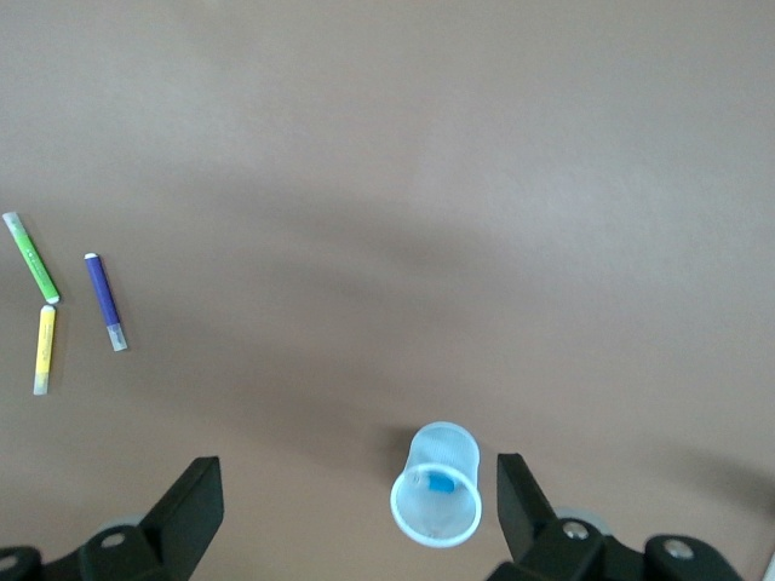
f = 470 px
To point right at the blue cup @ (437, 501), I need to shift 68 mm to the right and 217 mm down.
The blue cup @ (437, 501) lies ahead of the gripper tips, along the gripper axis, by 340 mm.
